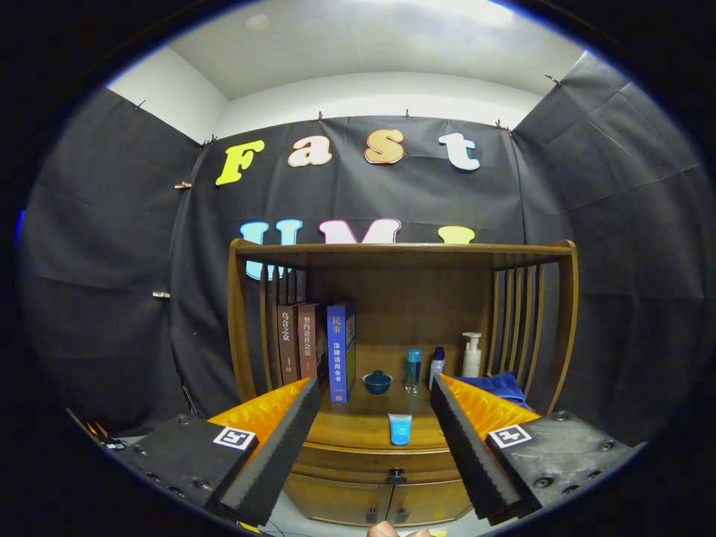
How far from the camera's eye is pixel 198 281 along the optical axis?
104.2 cm

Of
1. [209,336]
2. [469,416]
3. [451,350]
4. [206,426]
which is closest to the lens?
[206,426]

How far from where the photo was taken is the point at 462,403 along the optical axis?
0.095 metres

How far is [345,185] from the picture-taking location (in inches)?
40.12

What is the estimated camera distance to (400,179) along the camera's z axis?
0.995 m

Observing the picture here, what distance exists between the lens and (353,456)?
286 mm

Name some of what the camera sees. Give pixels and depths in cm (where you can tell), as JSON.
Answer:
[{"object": "countertop", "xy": [362, 429], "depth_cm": 36.6}, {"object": "white pump bottle", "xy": [470, 354], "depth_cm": 51.3}, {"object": "small dark knob", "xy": [397, 472]}, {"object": "small dark blue bowl", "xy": [377, 382], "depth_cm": 53.4}, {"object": "small white bottle", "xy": [437, 365], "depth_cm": 53.0}, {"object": "folded blue cloth", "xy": [492, 385], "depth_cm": 39.6}]

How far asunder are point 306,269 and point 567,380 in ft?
3.532

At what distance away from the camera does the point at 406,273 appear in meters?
0.658

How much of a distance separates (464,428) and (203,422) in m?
0.106

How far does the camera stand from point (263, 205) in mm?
1057

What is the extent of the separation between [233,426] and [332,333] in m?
0.435

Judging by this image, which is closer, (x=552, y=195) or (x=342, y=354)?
(x=342, y=354)

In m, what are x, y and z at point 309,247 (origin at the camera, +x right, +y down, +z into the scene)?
(-0.069, -0.034, 0.346)

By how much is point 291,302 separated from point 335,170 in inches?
30.40

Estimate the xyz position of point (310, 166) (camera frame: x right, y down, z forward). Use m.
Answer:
(-0.233, -0.559, 1.065)

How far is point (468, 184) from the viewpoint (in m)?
0.949

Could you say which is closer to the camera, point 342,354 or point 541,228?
point 342,354
